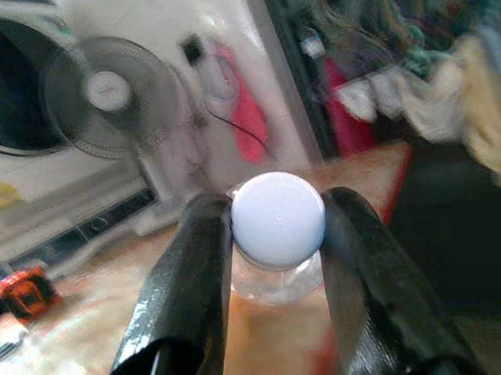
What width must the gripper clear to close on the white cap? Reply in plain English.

Just about 1.0 inches.

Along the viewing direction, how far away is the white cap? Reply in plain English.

Approximately 3.4 inches.

